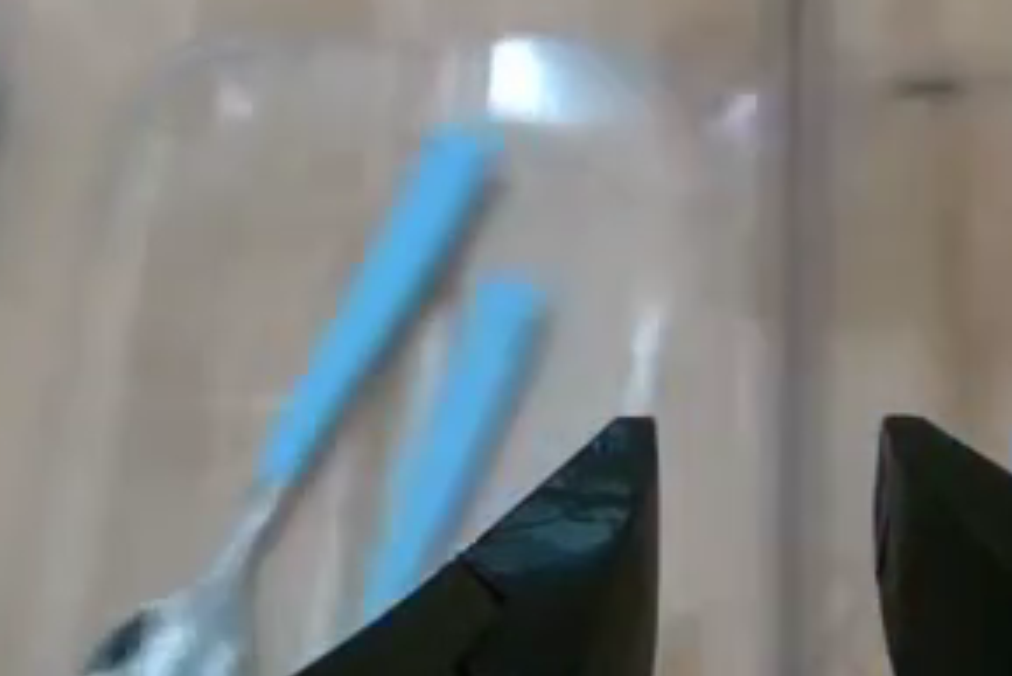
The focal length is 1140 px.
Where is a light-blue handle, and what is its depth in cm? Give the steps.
Location: (453, 169)
Endpoints: (279, 488), (477, 130)
Size in pixels = sqrt((477 - 279)^2 + (488 - 130)^2) = 409 px
Real size: about 9.3 cm
Depth = focal length * real size / size in pixels = 1140 * 9.3 / 409 = 25.9 cm
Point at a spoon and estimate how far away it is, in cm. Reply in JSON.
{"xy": [173, 649], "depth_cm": 23.6}
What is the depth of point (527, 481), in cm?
24.6
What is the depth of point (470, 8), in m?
0.282
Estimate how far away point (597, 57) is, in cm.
27.7
